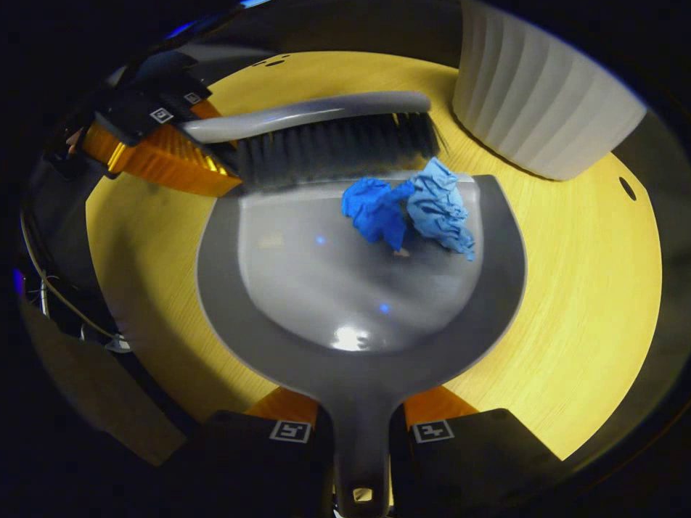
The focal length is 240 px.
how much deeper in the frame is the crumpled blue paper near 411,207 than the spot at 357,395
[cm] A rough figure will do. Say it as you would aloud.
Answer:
five centimetres
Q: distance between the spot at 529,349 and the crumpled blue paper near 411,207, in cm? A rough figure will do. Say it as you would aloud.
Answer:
fifteen centimetres
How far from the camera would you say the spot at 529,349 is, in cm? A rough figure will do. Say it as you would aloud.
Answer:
twelve centimetres
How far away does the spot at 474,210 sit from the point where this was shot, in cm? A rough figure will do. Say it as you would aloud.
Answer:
fifteen centimetres
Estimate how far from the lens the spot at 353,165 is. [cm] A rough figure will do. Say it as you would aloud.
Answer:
fifteen centimetres
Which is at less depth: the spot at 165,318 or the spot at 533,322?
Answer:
the spot at 533,322
